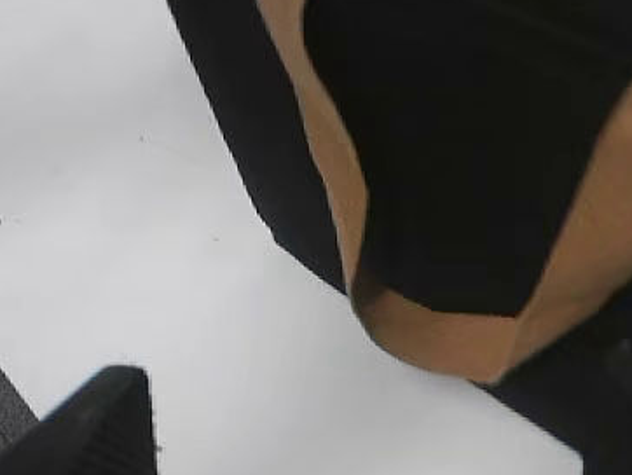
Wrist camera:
Estimate how far the surface at (9,275) lies from the surface at (220,245) in the physical scene. (Unit: millimetres) Roughly is fine. Digits only.
122

Judging from the image, how far is the surface at (243,79) from the surface at (465,126)? (Unit: millimetres) Roughly is fine. Digits only.
90

which is deeper the surface at (316,187) or the surface at (465,126)
surface at (316,187)

How much farther off is the surface at (103,25) than the surface at (65,327)? (Unit: millimetres) Roughly is fine. Digits only.
76

What's the distance from my viewpoint to the surface at (9,275)? (Unit: millimetres) Roughly is fine. Digits only.
477

Which object lies further away from the lens, the surface at (220,245) or the surface at (243,79)?
surface at (220,245)

If you measured straight from the surface at (65,327) to the surface at (316,187) with a ruler, what would you get? (Unit: millimetres) Roughly is fine. Digits only.
177

